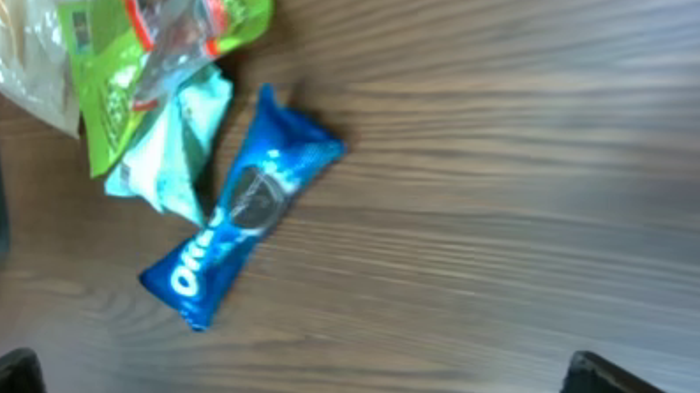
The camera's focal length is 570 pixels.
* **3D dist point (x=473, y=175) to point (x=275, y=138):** 11 cm.
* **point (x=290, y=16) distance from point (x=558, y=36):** 16 cm.
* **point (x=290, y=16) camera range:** 34 cm.
